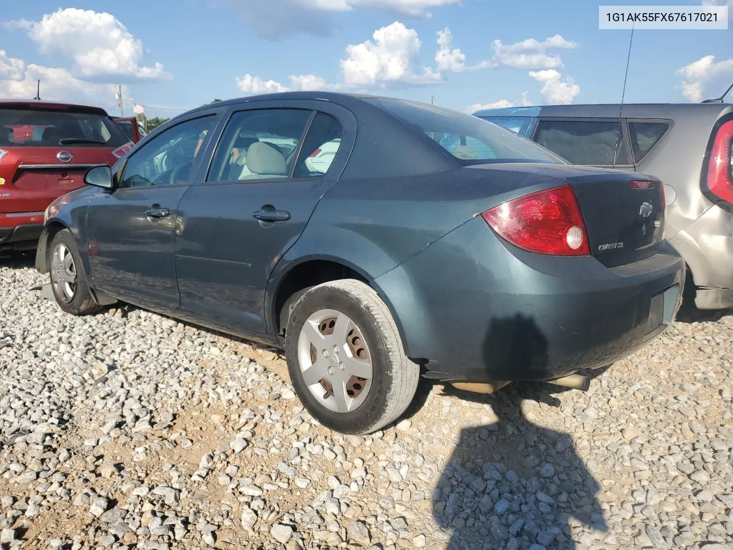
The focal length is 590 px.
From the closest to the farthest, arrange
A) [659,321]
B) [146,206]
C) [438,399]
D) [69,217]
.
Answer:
1. [659,321]
2. [438,399]
3. [146,206]
4. [69,217]

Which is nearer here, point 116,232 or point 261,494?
point 261,494

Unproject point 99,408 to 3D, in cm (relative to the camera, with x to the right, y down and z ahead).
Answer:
(-147, 73, 321)

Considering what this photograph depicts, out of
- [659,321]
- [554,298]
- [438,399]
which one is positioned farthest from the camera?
[438,399]

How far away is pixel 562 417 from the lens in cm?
309

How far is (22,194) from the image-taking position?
19.4 ft

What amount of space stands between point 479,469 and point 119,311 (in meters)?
3.42

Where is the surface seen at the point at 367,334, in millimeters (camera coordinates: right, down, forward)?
(6, 263, 2594)

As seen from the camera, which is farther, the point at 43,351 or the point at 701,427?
the point at 43,351

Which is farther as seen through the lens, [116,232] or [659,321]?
[116,232]

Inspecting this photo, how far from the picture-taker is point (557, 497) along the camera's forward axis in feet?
8.10

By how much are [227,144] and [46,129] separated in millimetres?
3857

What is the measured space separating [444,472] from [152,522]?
123 cm

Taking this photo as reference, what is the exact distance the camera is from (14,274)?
6301 mm

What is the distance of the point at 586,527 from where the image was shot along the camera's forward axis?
7.41 ft

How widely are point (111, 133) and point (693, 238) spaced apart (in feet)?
19.9

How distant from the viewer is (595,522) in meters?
2.29

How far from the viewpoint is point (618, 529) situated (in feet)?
7.36

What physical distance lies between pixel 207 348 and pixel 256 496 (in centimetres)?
178

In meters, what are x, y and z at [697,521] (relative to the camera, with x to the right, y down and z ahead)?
(1.28, 0.96, 2.27)

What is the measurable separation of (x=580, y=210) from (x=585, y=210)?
0.03m

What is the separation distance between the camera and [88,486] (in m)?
2.51

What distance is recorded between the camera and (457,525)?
229 cm
